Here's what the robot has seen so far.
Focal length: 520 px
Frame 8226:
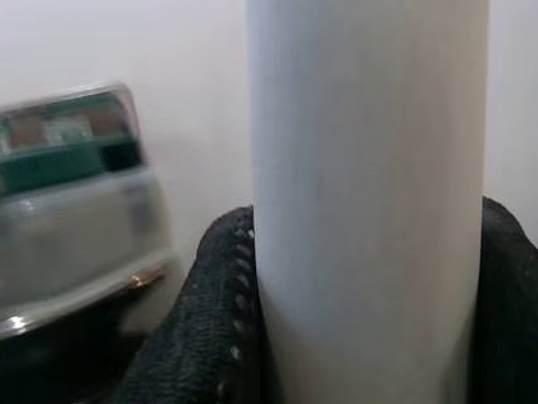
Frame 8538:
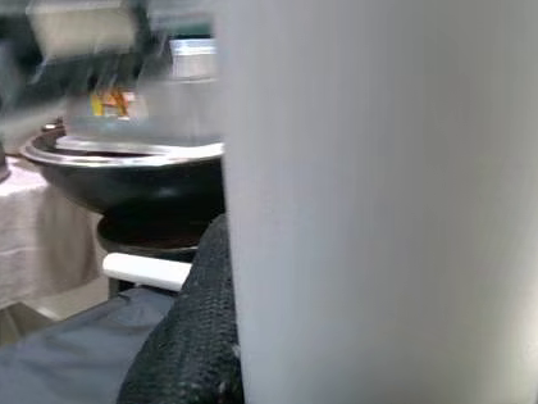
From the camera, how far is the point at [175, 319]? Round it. Around 7 cm
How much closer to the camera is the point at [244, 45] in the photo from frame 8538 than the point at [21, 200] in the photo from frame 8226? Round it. 54 cm
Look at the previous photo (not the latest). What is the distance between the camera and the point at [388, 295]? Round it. Around 6 cm
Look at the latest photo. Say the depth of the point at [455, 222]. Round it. Around 5 cm
